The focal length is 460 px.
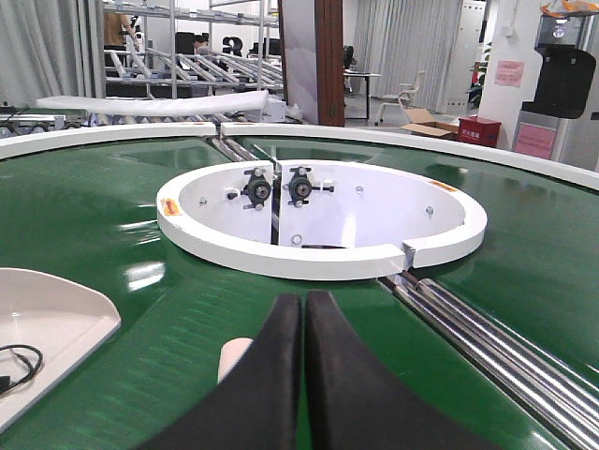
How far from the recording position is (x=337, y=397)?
75mm

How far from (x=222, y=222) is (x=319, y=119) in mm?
1196

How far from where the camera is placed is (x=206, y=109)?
195.9 centimetres

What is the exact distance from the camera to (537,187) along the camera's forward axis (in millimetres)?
1260

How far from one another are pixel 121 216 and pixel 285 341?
0.836 meters

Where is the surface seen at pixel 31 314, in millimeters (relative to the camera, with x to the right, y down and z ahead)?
(-317, 125, 549)

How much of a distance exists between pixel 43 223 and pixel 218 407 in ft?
2.800

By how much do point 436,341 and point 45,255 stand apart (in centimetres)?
57.1

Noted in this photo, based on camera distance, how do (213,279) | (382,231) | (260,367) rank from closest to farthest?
(260,367) → (213,279) → (382,231)

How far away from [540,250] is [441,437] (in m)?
0.884

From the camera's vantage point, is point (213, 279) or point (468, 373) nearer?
point (468, 373)

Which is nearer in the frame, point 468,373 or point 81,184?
point 468,373

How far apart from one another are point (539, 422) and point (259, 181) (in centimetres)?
79.0

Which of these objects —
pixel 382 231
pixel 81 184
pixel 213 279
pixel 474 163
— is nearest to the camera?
pixel 213 279

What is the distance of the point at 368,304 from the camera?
625 millimetres

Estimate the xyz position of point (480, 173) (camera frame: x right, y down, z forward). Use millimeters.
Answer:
(524, -101, 1355)

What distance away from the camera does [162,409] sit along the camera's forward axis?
16.95 inches

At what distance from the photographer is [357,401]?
0.073 meters

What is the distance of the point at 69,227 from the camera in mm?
798

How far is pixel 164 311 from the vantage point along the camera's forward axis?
577 mm

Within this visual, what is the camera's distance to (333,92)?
209.7cm

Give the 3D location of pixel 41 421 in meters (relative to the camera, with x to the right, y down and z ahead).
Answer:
(-0.229, 0.188, 0.410)

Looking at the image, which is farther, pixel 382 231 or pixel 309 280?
pixel 382 231
